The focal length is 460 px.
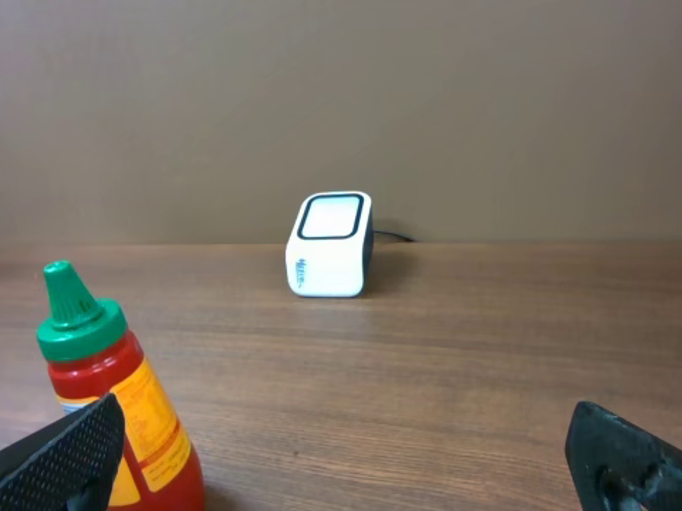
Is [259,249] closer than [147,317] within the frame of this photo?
No

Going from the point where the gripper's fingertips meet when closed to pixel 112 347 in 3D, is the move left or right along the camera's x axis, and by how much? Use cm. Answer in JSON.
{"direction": "left", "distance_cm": 11.1}

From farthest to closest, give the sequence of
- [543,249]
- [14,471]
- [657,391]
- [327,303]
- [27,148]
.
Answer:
1. [27,148]
2. [543,249]
3. [327,303]
4. [657,391]
5. [14,471]

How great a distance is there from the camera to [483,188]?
58.4cm

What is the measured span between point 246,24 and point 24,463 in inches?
23.49

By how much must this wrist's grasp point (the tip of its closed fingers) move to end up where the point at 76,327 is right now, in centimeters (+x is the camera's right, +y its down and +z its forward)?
(-12.6, -0.1, 12.3)

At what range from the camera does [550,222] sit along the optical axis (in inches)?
22.83

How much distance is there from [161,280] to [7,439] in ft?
0.904

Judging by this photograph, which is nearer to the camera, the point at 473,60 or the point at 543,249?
the point at 473,60

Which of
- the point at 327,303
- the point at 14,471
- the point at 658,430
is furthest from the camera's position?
the point at 327,303

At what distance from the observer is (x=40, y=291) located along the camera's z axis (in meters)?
0.647

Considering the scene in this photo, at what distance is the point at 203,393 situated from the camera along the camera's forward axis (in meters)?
0.397

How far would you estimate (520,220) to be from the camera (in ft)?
1.933

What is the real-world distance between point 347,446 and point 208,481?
0.319 ft

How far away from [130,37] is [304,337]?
473 mm

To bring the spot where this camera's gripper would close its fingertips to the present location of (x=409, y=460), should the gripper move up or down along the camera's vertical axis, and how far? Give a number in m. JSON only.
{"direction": "down", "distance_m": 0.102}

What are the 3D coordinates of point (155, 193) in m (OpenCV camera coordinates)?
(-0.289, -0.096, 0.720)

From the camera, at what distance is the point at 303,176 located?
2.107ft

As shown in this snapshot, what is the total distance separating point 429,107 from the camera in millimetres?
556

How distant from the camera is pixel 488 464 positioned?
29.7 centimetres

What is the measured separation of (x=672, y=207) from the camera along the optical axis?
53.3cm

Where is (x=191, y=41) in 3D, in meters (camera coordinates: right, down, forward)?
(-0.194, -0.278, 0.596)

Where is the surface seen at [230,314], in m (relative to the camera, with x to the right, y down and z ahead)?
(-0.123, 0.066, 0.519)

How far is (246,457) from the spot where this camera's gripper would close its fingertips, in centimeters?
26.5

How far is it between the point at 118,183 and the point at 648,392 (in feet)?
2.404

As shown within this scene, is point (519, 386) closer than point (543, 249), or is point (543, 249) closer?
point (519, 386)

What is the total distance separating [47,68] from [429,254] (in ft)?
2.002
